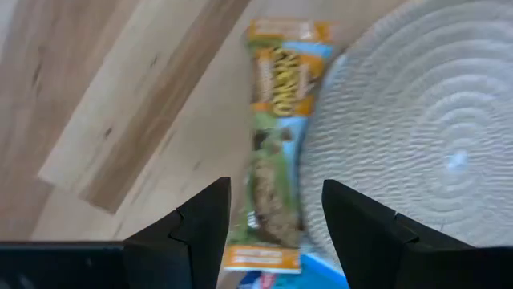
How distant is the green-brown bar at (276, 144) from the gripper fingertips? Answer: 32 millimeters.
